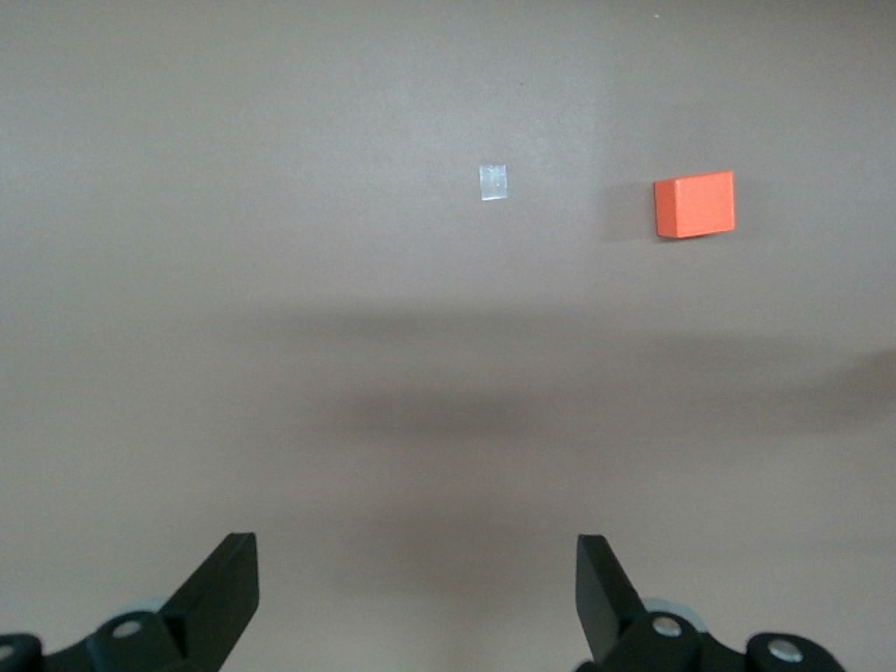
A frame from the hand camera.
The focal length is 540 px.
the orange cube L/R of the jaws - Right
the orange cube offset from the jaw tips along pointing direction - 0.30 meters
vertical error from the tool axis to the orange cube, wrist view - Up by 0.15 meters
